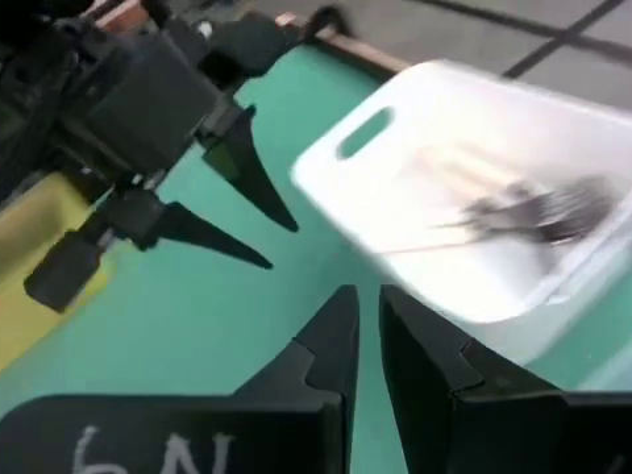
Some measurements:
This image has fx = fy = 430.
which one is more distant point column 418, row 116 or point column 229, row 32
point column 418, row 116
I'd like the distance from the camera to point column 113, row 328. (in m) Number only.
0.427
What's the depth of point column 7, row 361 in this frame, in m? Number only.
0.464
